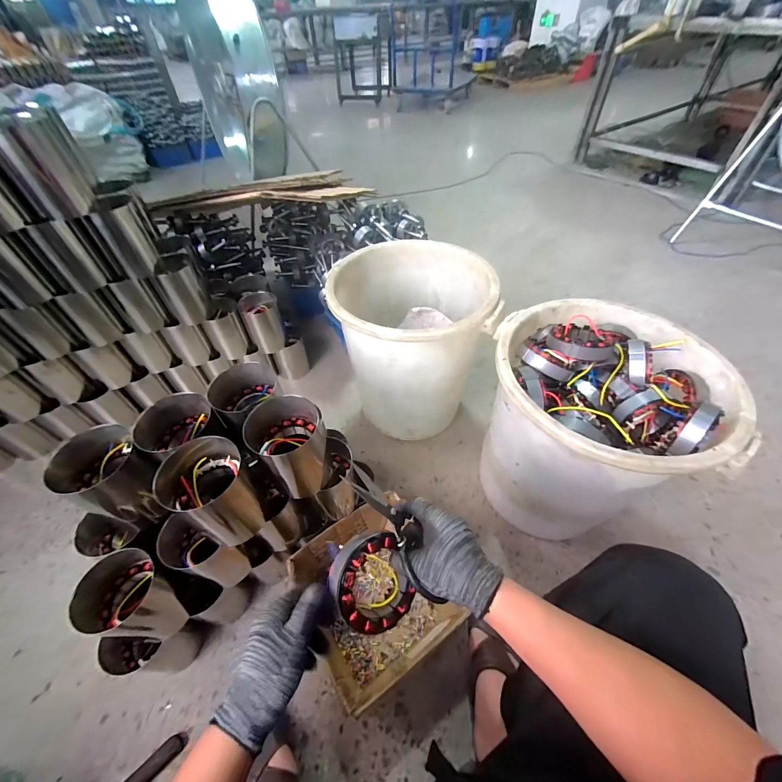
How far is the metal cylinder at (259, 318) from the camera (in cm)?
113.7
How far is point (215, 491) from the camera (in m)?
0.525
